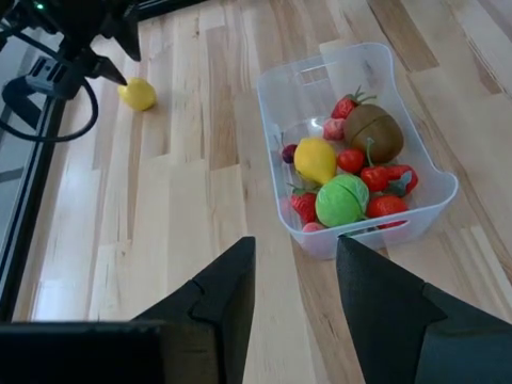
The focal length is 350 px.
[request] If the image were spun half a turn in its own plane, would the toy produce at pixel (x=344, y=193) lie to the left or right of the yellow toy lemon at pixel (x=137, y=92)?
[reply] left
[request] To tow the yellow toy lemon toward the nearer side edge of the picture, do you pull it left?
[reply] yes
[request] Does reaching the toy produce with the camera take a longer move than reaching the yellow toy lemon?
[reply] no
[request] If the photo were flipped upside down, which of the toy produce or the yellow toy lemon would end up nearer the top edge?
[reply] the toy produce
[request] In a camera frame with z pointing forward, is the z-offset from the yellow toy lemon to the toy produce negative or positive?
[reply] negative
